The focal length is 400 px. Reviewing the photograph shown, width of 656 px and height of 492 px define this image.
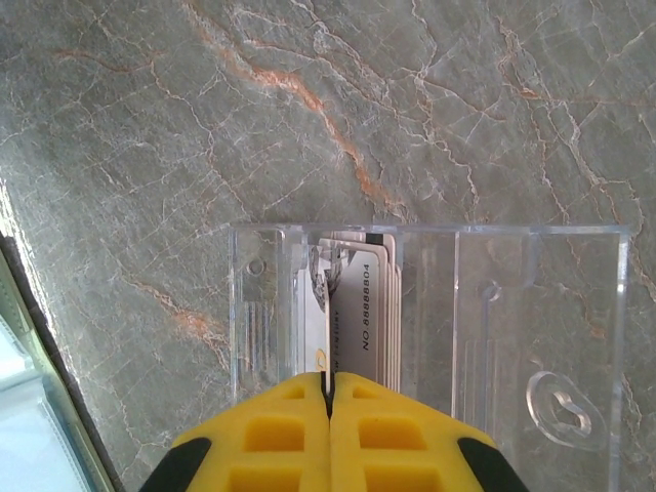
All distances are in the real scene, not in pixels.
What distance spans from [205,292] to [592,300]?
187 mm

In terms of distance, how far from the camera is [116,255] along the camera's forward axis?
17.1 cm

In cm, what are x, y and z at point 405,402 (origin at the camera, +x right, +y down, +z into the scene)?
(1.4, 3.0, 7.6)

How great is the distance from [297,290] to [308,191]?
4.4 centimetres

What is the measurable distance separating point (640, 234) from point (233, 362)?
8.19 inches

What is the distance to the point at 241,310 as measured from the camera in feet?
0.584

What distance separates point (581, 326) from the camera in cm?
19.8

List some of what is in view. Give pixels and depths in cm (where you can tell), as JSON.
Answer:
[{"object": "thin card", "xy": [323, 343]}, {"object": "stand", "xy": [513, 328], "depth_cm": 19.4}]

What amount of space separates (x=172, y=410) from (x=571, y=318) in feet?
0.639

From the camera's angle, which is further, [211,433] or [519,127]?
[519,127]

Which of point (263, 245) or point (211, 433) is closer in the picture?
point (211, 433)

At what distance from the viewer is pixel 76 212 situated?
6.63 inches

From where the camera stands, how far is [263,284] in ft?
0.584

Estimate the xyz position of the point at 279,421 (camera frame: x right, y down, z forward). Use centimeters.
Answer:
(-0.9, 3.2, 7.0)

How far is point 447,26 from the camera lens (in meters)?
0.182

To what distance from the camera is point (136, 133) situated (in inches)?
6.67

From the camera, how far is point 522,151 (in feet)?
0.621
